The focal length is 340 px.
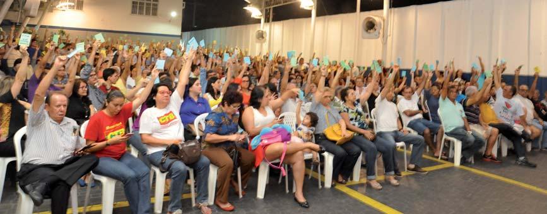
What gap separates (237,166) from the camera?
3.50m

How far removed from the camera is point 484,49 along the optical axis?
9141mm

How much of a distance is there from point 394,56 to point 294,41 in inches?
185

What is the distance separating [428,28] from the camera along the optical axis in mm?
10312

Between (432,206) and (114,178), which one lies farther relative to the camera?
(432,206)

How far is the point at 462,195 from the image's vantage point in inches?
152

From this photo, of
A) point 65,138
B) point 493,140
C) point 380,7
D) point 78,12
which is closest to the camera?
point 65,138

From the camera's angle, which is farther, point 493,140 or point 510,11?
point 510,11

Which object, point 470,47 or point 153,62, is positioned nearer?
point 153,62

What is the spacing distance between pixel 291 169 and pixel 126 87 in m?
3.23

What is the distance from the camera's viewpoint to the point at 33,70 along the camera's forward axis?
6070mm

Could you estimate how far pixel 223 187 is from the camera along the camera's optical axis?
126 inches

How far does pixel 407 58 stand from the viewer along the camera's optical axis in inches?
425

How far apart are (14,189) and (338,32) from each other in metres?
11.2

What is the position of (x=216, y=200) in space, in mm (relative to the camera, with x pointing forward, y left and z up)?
(3230, 540, -891)

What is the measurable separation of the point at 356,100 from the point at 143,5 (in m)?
14.1

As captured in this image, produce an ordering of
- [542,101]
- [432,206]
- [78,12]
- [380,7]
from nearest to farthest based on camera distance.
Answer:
1. [432,206]
2. [542,101]
3. [380,7]
4. [78,12]

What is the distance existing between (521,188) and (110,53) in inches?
277

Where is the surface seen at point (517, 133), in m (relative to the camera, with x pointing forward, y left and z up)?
(5.59, -4.01, -0.44)

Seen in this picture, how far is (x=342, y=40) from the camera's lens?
12.6m

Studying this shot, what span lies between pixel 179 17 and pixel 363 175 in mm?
14580

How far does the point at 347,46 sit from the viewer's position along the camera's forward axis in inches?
493

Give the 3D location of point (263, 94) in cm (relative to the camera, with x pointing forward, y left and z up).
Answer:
(359, 11, 14)
